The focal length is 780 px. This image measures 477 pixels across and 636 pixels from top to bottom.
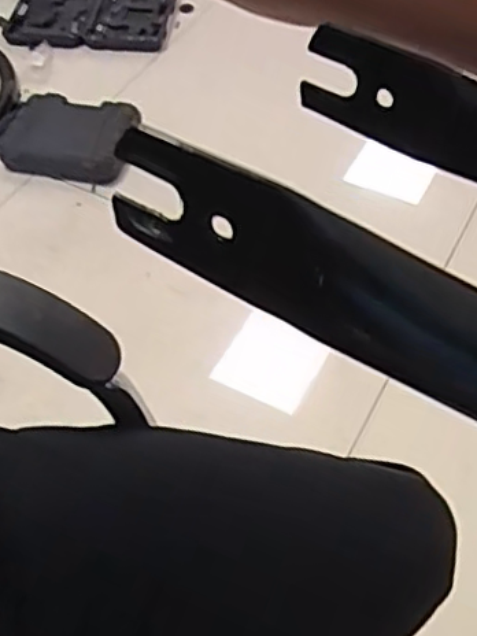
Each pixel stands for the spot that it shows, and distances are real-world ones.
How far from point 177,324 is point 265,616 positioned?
2.669 ft

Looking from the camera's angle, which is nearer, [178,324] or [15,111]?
[178,324]

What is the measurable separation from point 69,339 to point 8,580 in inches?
6.07

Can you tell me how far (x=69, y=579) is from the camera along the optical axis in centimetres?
51.5

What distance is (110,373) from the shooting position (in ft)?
1.732

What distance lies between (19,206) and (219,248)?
4.460 feet

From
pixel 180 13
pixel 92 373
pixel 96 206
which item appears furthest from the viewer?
pixel 180 13

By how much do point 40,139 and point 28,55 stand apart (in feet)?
1.020

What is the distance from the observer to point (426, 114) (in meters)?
0.237

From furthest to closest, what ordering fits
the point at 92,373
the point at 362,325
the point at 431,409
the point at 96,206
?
the point at 96,206 → the point at 431,409 → the point at 92,373 → the point at 362,325

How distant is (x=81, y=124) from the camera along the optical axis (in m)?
1.517

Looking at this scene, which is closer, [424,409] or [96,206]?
[424,409]

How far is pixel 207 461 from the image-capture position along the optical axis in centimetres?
57.1

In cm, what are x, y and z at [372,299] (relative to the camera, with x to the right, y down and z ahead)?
(2.8, -0.4, 16.0)

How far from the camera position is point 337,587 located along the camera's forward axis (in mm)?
565

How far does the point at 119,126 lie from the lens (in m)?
1.502

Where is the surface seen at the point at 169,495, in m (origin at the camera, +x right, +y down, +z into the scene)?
(-0.048, 0.124, 0.555)

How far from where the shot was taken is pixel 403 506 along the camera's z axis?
0.585 m

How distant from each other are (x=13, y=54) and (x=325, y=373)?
1016 millimetres

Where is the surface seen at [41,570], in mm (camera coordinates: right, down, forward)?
(-125, 161, 510)

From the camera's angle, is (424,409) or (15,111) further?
(15,111)

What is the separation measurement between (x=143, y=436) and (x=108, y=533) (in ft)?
0.233

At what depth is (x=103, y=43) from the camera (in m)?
1.726
